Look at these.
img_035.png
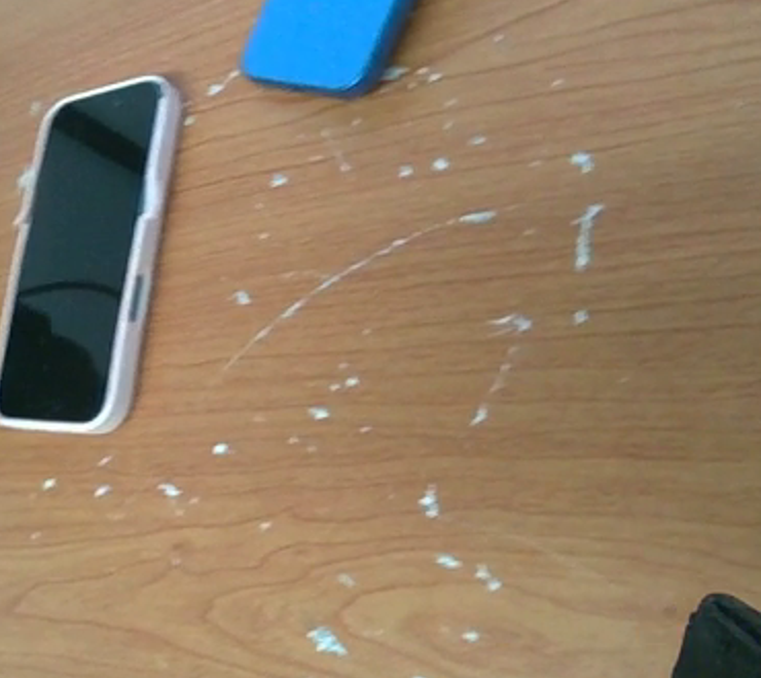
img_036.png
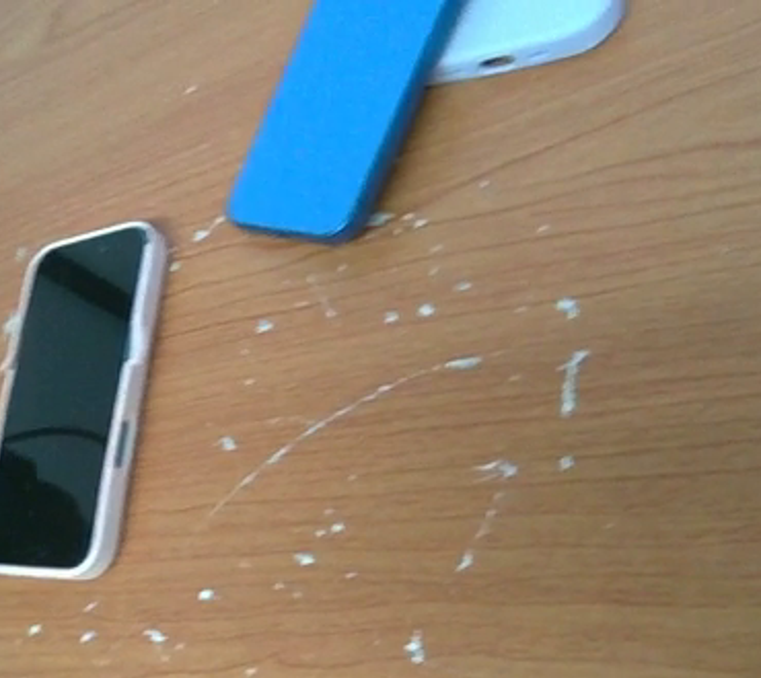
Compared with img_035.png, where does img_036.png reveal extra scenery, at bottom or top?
top
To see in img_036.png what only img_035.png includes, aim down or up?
down
